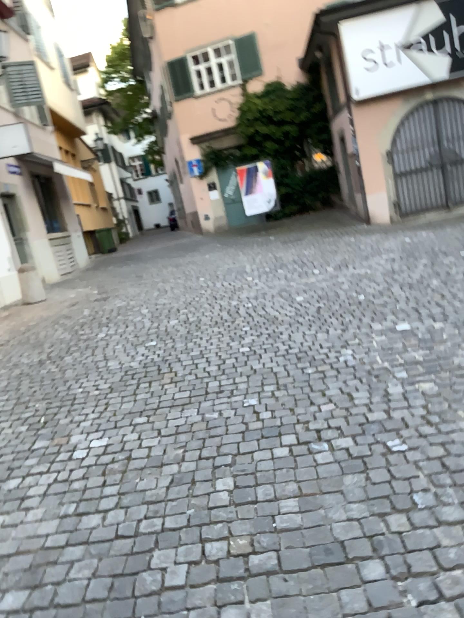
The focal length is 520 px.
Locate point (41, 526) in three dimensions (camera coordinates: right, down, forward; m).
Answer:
(-0.88, 1.04, 2.41)

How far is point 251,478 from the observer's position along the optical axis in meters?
2.49

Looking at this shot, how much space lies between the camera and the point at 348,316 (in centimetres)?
486

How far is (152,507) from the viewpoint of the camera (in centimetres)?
240

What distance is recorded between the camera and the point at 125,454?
2959mm

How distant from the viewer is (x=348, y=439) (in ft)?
8.79

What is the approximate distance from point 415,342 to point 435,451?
159 centimetres

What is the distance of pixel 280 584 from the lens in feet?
5.94

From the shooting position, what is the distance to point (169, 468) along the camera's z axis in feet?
8.91

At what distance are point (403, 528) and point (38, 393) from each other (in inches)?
125

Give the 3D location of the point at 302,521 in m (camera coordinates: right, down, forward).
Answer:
(0.29, 0.89, 2.11)

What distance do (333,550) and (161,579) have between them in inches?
25.5

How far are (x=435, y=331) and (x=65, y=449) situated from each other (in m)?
2.85

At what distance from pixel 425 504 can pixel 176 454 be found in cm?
133

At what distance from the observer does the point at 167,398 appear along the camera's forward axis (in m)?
3.69

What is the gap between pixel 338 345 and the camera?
4.14 meters

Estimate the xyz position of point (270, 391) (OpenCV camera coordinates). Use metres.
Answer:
(0.27, 0.60, 3.49)

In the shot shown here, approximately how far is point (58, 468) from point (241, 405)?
1.16m
